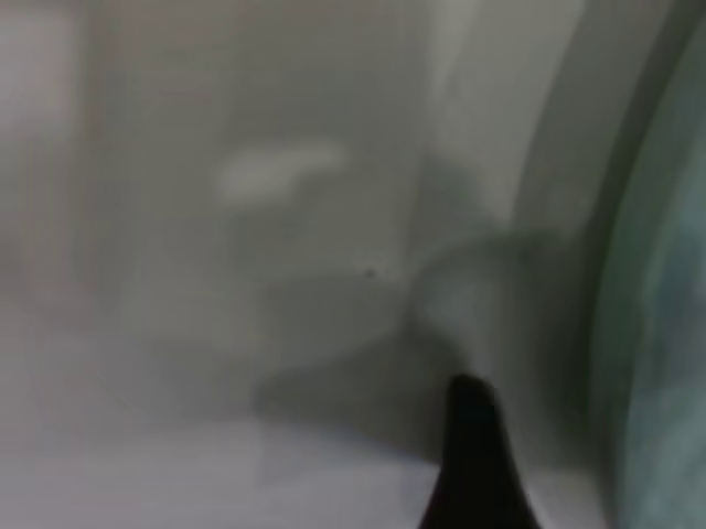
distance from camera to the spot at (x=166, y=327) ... 105 mm
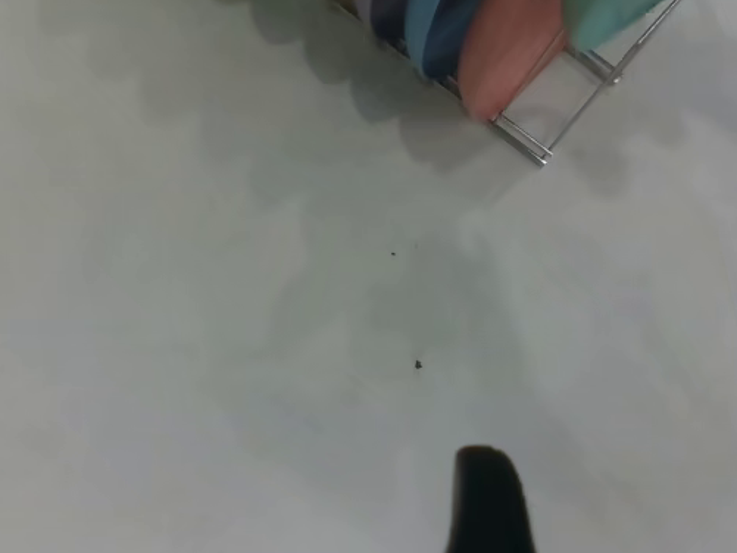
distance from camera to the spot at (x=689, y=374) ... 515 mm
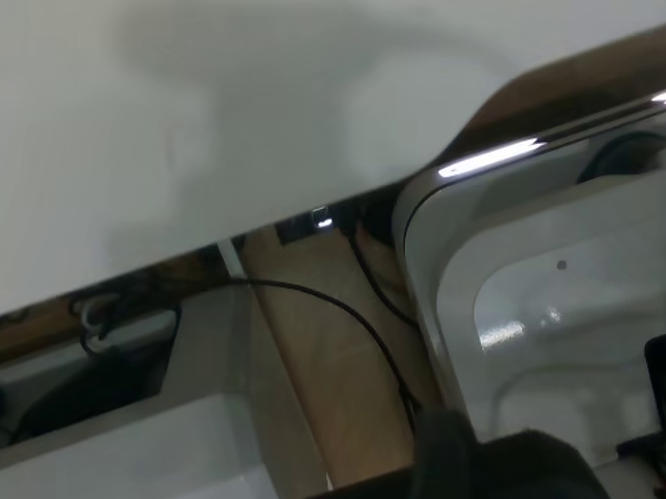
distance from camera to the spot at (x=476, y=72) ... 327 mm
